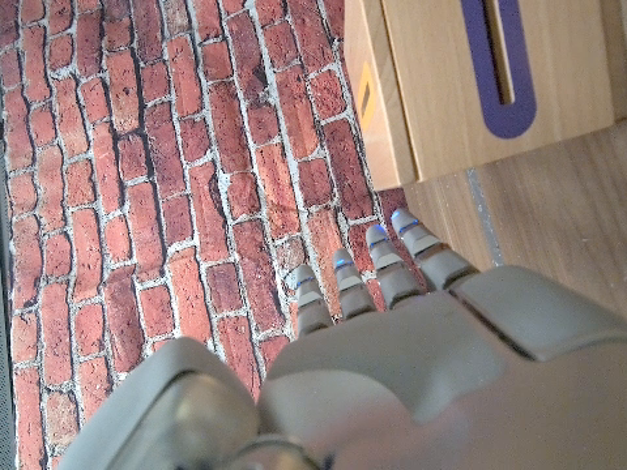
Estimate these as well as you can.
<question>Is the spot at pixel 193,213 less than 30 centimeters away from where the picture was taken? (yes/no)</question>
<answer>no</answer>
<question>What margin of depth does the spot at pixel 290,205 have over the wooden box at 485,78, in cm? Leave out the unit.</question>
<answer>43.2</answer>
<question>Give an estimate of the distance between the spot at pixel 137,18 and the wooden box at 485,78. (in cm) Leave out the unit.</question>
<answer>83.4</answer>
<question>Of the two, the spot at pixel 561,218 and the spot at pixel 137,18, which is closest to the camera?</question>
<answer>spot at pixel 561,218</answer>
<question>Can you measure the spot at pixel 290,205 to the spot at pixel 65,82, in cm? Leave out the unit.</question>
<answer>57.7</answer>
